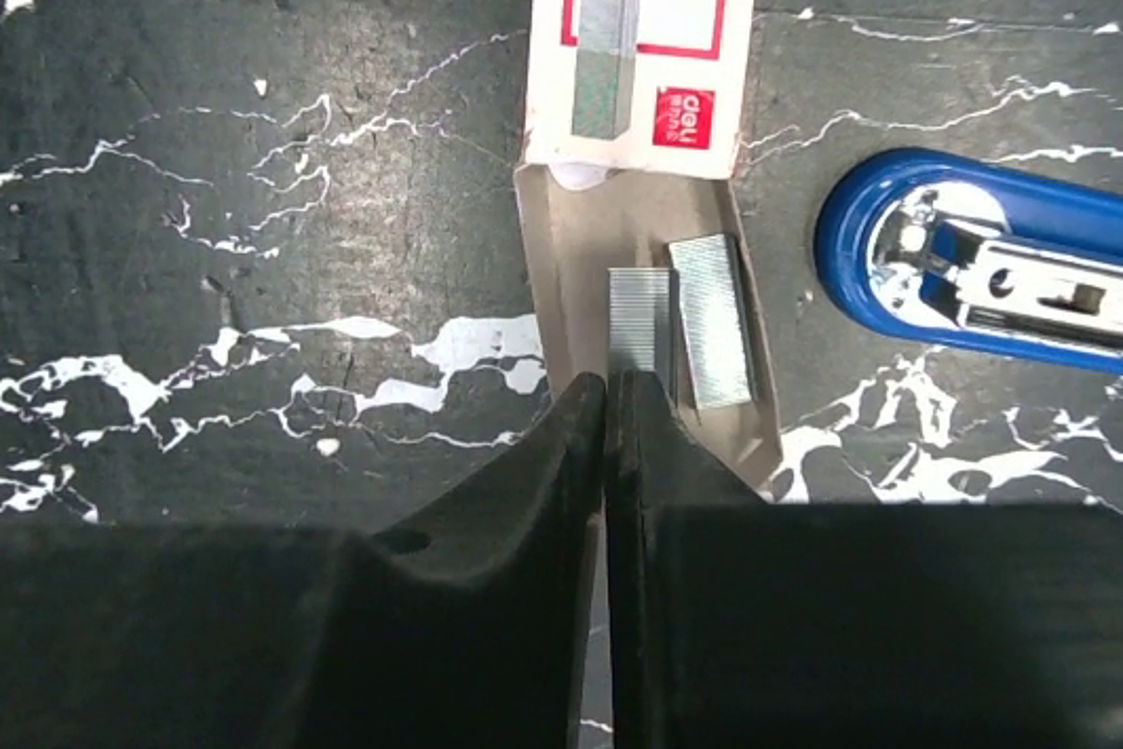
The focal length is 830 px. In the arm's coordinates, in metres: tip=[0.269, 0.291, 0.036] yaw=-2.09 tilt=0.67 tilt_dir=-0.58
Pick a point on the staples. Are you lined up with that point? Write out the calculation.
Staples: pixel (708, 319)
Where the gripper would land if it went straight down: (606, 358)
Offset right in the picture ≈ 0.020 m
Offset up in the picture ≈ 0.010 m
Picture right, in the arm's axes = (cos(yaw), sin(yaw)) = (cos(-2.09), sin(-2.09)) = (-0.496, -0.868)
Picture up, in the arm's axes = (-sin(yaw), cos(yaw)) = (0.868, -0.496)
Move = offset right · picture right + offset up · picture up = 0.020 · (-0.496, -0.868) + 0.010 · (0.868, -0.496) = (-0.001, -0.022) m
Goal = tip + move = (0.269, 0.291) + (-0.001, -0.022) = (0.268, 0.269) m
Distance to move = √((-0.001)² + (-0.022)²) = 0.022 m
Lined up (within 0.02 m)? 0.022 ≥ 0.02, so no
